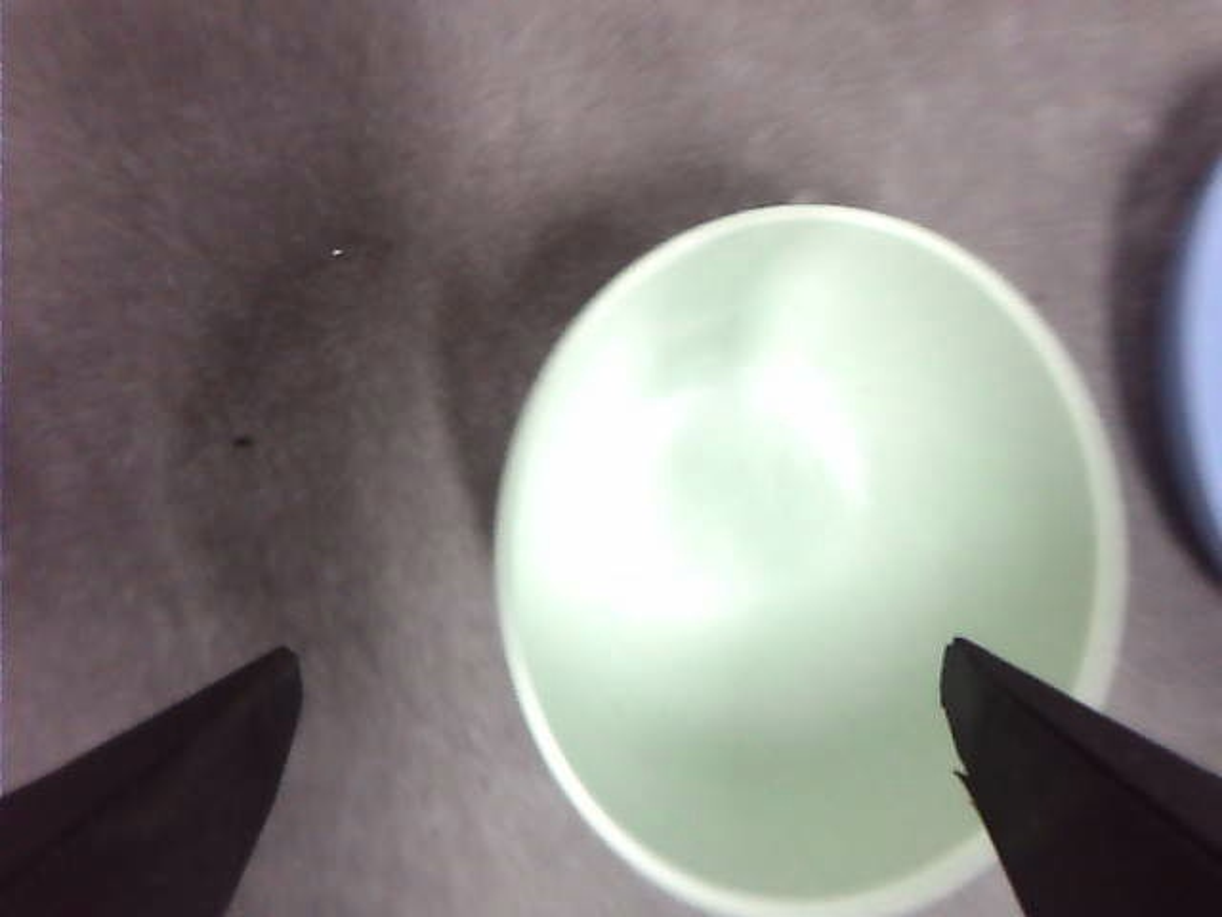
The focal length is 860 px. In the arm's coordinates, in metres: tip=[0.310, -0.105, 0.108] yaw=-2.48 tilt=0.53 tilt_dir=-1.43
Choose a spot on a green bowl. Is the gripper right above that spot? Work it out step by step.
Green bowl: pixel (808, 457)
Going straight down, the gripper lands at: (527, 617)
Gap right in the picture: about 0.075 m
Gap up in the picture: about 0.041 m
Picture right, in the arm's axes = (cos(yaw), sin(yaw)) = (cos(-2.48), sin(-2.48)) = (-0.789, -0.614)
Picture up, in the arm's axes = (-sin(yaw), cos(yaw)) = (0.614, -0.789)
Move = gap right * picture right + gap up * picture up = 0.075 * (-0.789, -0.614) + 0.041 * (0.614, -0.789) = (-0.034, -0.078) m
Goal = tip + move = (0.310, -0.105) + (-0.034, -0.078) = (0.276, -0.183) m
Distance to move = sqrt((-0.034)^2 + (-0.078)^2) = 0.085 m
Lined up (within 0.02 m)? 0.085 >= 0.02, so no
